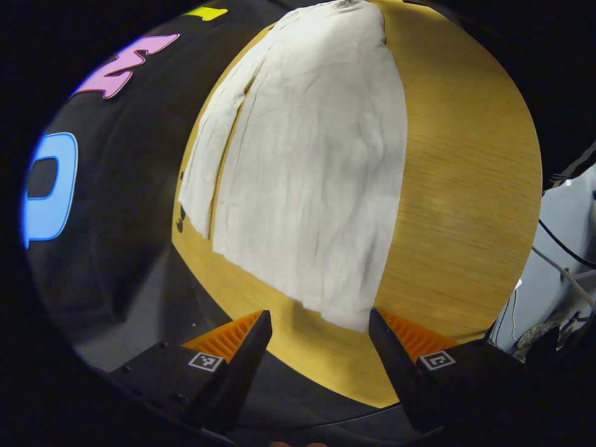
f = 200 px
pixel <370, 305> distance to camera (centimeters) = 13.7
pixel <445, 123> depth from viewpoint (centimeters) = 9.8
less depth (pixel <285, 139> vs the wooden table at pixel <462, 204>) = wooden table at pixel <462, 204>
shallower of pixel <275, 254> and pixel <382, 111> = pixel <382, 111>
distance from the wooden table at pixel <462, 204> to pixel <445, 123> (centimeters) = 7.1
pixel <445, 269> z distance from camera (centimeters) = 10.2
